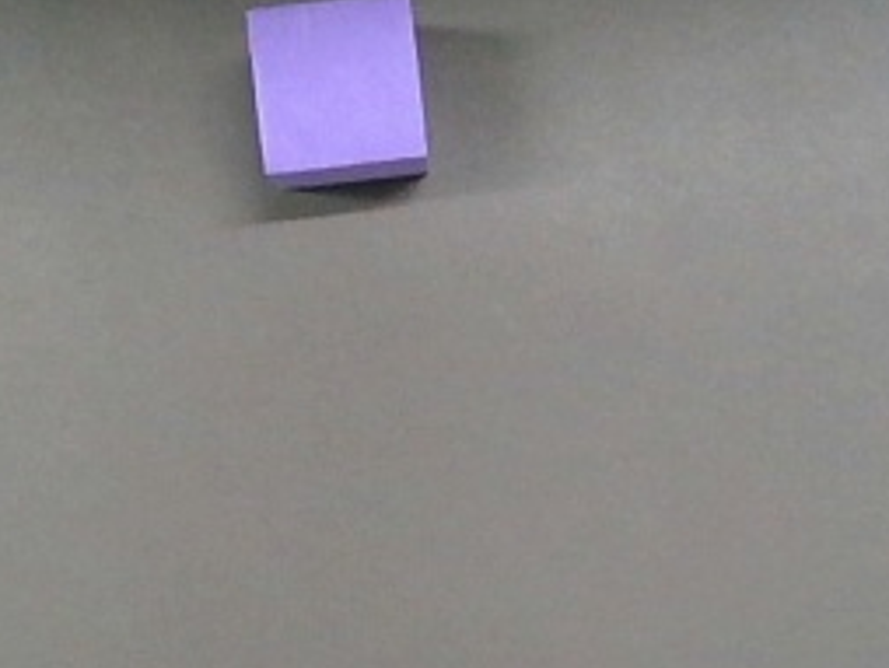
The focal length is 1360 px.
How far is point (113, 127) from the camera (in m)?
0.558
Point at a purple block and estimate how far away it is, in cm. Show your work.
Position in the image: (334, 64)
Edges: (328, 2), (348, 182)
Apparent size = sqrt((348 - 328)^2 + (182 - 2)^2) = 181 px
Actual size ≈ 6.6 cm
Depth = focal length * actual size / apparent size = 1360 * 6.6 / 181 = 49.6 cm
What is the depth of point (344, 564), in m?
0.585
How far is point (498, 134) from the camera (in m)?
0.556
